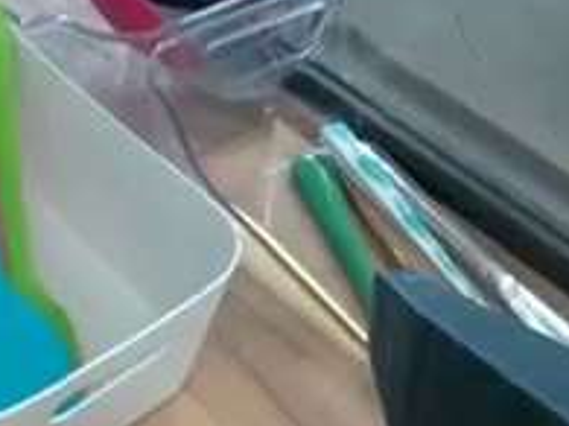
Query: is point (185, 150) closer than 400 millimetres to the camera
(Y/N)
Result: N
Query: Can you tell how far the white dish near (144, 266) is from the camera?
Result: 417 millimetres
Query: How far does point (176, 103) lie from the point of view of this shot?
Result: 532 millimetres
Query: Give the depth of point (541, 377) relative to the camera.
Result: 83 millimetres
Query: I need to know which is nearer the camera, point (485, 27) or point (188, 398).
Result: point (188, 398)
